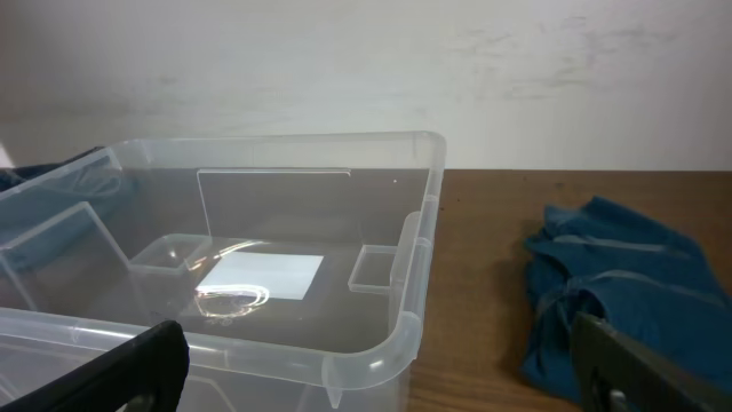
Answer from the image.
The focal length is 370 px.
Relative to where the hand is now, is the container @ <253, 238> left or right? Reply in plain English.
Relative to my fingers, the container @ <253, 238> is on my left.

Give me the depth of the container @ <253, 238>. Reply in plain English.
The distance from the camera to the container @ <253, 238> comes out to 472 mm.

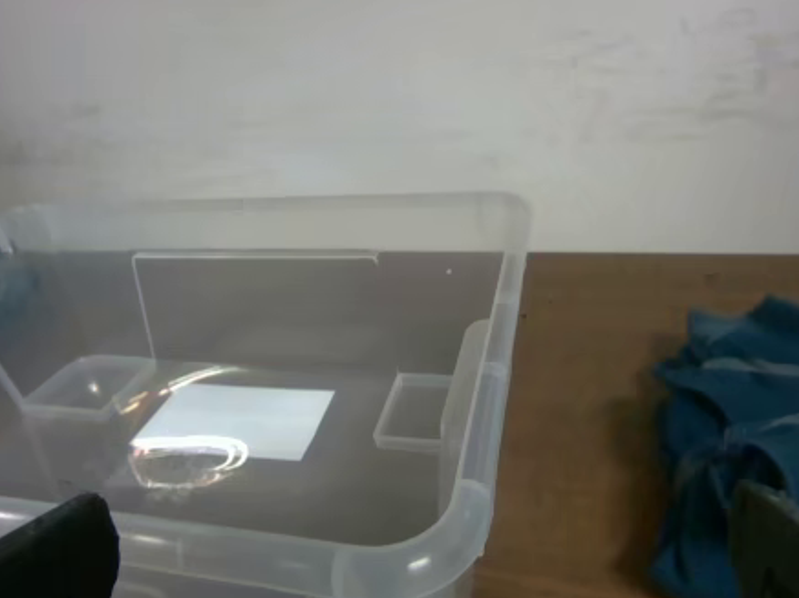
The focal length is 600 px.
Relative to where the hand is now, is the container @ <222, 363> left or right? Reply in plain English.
Relative to my fingers, the container @ <222, 363> is on my left.

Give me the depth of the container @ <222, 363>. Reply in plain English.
The distance from the camera to the container @ <222, 363> comes out to 472 mm.

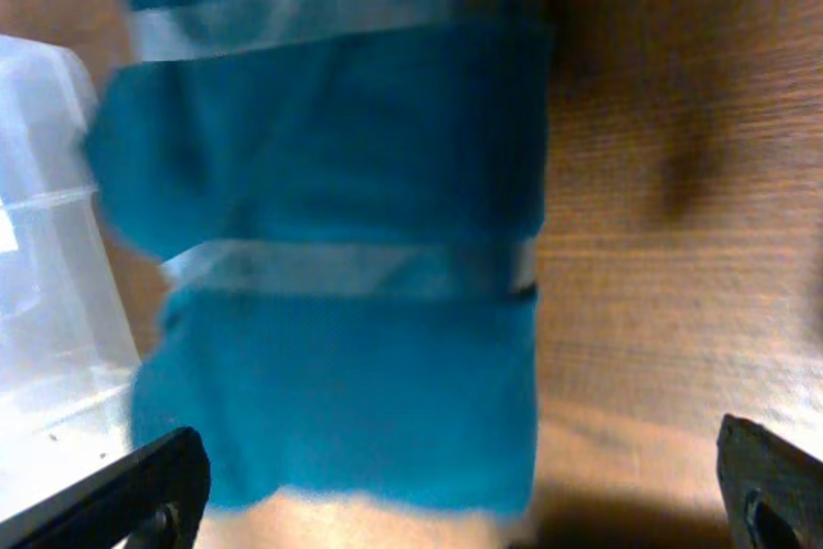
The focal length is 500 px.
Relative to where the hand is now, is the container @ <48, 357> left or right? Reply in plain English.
Relative to my fingers, the container @ <48, 357> is on my left.

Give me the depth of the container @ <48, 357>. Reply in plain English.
The distance from the camera to the container @ <48, 357> comes out to 347 mm.

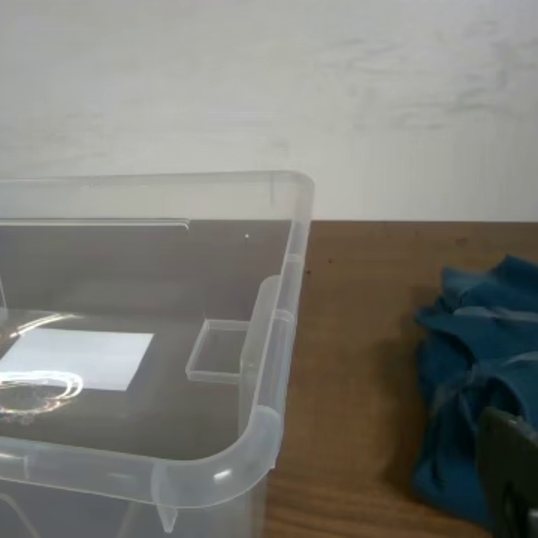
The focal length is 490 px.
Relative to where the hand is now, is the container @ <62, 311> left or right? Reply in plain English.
Relative to my fingers, the container @ <62, 311> is on my left.

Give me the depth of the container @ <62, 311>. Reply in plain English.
The distance from the camera to the container @ <62, 311> comes out to 472 mm.

